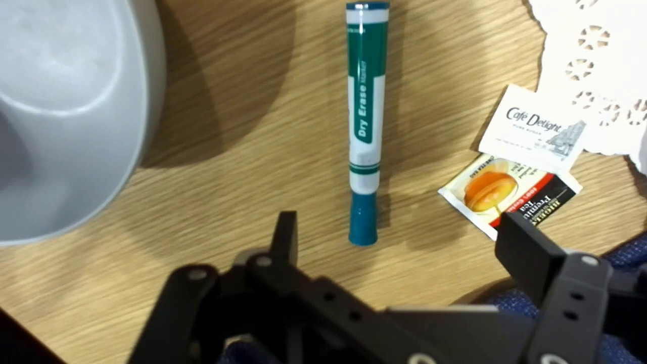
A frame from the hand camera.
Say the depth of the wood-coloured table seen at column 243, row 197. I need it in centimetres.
23.2
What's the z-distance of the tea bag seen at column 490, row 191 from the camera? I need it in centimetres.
22.4
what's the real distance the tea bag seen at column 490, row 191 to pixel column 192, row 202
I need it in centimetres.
18.4
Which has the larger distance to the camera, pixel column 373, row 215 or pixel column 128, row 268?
pixel column 128, row 268
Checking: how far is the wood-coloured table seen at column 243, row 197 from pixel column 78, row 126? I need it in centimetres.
9.7
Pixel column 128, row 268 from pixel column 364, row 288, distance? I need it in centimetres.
16.6
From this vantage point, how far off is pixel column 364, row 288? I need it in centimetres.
26.5
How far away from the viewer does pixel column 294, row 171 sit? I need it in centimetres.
22.3
